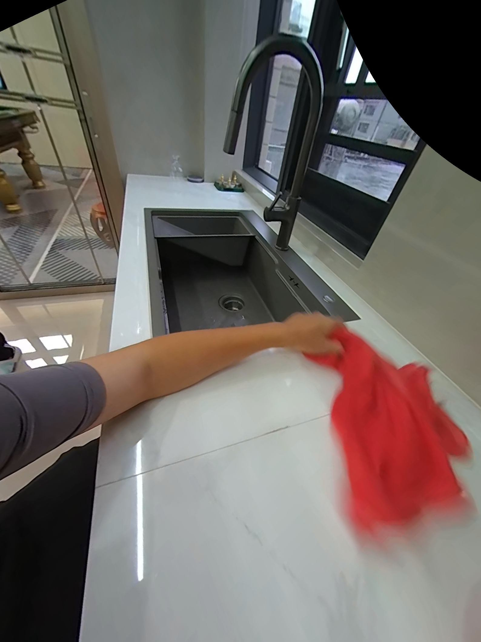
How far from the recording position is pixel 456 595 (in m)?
0.224

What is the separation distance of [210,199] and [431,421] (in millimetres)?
1269

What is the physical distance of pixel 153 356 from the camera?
29.9 centimetres

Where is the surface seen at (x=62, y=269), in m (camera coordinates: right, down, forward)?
(-1.516, -0.442, 1.887)

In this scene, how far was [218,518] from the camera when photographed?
0.242 metres

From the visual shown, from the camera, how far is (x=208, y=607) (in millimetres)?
200

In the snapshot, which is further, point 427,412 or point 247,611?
point 427,412

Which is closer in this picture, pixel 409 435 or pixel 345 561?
pixel 345 561

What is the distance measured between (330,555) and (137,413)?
0.275 metres

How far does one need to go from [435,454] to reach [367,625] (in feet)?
0.612

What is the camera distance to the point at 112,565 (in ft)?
0.679

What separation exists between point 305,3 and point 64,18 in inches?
43.79

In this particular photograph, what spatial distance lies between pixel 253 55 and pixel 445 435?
0.759m

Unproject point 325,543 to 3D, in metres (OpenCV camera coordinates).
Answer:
(0.090, 0.234, 0.233)

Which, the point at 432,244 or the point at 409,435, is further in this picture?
the point at 432,244

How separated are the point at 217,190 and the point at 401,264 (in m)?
1.049

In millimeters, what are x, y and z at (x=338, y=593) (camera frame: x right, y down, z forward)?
(94, 260, 212)

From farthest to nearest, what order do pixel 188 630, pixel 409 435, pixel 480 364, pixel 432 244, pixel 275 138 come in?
pixel 275 138, pixel 432 244, pixel 480 364, pixel 409 435, pixel 188 630

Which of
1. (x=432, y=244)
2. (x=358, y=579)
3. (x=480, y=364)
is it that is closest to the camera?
(x=358, y=579)

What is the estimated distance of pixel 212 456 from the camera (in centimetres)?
28.5

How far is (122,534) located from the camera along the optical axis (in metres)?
0.222

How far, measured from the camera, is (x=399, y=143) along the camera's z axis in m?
0.824

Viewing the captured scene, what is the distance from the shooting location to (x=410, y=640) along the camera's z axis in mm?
194
